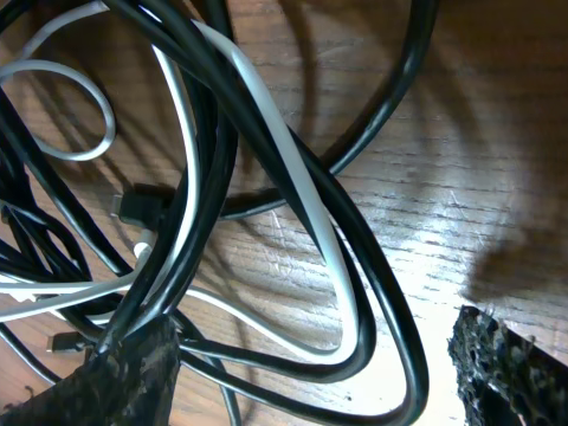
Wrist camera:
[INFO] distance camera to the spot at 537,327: 9.4 cm
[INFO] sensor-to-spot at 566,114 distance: 7.3 cm
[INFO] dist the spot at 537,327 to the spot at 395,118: 6.4 cm
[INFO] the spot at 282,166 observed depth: 6.6 cm
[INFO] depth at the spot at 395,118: 8.9 cm
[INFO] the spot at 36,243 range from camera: 13.5 cm
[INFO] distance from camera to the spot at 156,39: 7.5 cm
